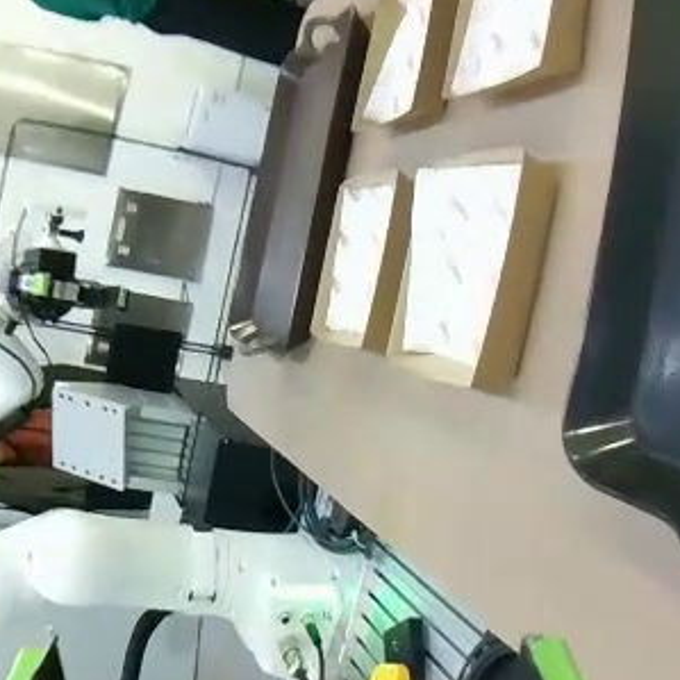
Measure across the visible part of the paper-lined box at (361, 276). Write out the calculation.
Real size ≈ 14.6 cm
Endpoints: (348, 343), (382, 174)
Size in pixels = sqrt((382 - 348)^2 + (343 - 174)^2) = 172 px
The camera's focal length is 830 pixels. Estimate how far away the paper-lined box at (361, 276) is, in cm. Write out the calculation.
Depth = focal length * real size / size in pixels = 830 * 14.6 / 172 = 70.5 cm
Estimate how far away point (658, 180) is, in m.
0.354
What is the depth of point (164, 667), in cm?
446.1
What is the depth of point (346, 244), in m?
0.733
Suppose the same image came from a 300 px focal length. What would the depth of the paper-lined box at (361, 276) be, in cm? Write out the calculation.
Depth = focal length * real size / size in pixels = 300 * 14.6 / 172 = 25.5 cm
